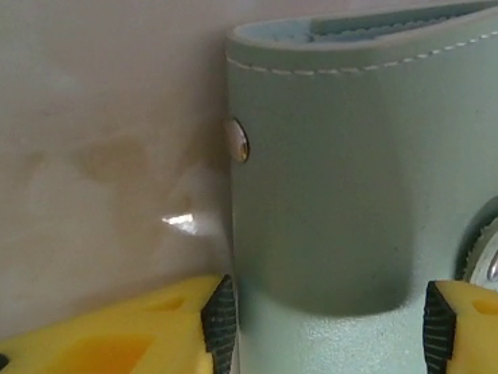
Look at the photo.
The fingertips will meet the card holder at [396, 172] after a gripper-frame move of 1.0 cm to the right, 2.7 cm up and 0.1 cm forward.
